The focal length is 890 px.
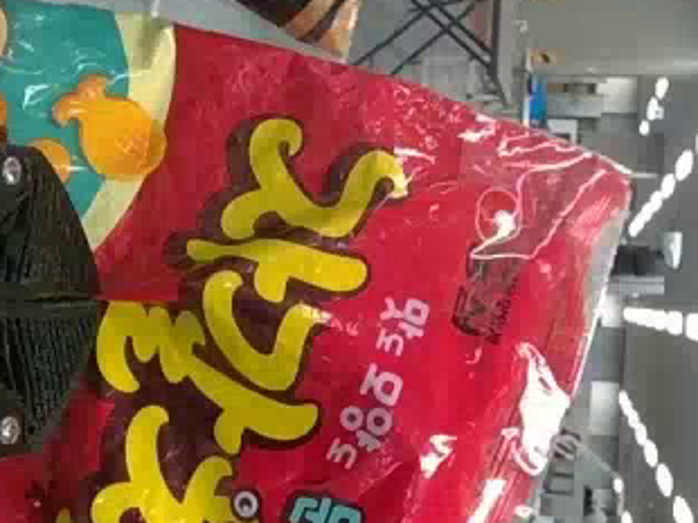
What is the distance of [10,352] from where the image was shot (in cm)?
15.1

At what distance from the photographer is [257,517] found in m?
0.189

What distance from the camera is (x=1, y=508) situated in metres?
0.203

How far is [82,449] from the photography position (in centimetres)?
19.5

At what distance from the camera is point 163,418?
19.3 cm

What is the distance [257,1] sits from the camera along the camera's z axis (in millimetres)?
248

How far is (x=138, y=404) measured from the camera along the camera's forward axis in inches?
7.61

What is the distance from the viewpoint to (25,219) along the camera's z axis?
0.511 feet

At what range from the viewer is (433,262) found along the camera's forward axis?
0.184 meters

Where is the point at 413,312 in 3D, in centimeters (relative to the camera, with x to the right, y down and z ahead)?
(1.3, 1.1, 18.3)
